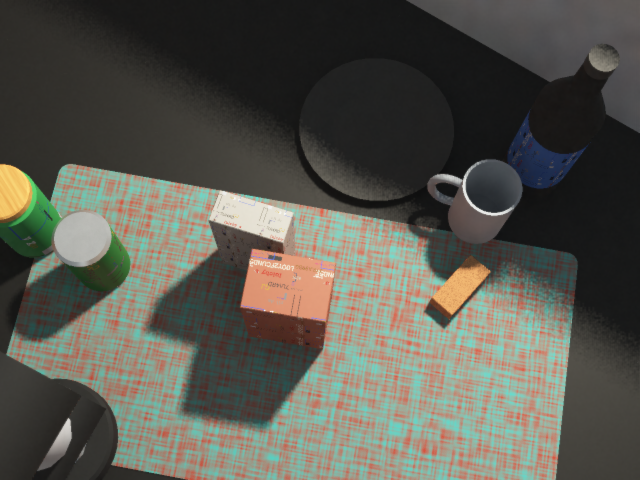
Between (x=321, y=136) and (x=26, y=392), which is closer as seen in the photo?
(x=26, y=392)

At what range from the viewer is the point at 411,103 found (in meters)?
1.180

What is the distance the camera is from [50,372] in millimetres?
1075

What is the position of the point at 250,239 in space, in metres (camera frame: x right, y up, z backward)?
(-0.075, 0.001, -0.975)

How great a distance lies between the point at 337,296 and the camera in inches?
43.58

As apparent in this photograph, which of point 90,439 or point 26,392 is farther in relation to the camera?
point 90,439

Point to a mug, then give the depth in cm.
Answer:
[486, 193], 113.5 cm

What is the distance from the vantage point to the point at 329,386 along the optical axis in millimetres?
1075

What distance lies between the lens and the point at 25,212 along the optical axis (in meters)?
0.996

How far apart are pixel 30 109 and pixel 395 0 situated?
0.507 meters

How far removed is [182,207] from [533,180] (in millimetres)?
434

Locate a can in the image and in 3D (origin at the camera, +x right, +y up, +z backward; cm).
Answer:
(91, 250), at (-25.1, -1.2, -99.3)

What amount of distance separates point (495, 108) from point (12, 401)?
30.13 inches

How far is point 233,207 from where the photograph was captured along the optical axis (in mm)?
959

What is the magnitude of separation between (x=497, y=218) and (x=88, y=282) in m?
0.481

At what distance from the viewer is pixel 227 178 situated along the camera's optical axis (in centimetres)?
115.1

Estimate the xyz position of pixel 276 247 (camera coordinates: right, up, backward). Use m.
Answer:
(-0.047, -0.008, -0.972)

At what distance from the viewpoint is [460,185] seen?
1.052 metres
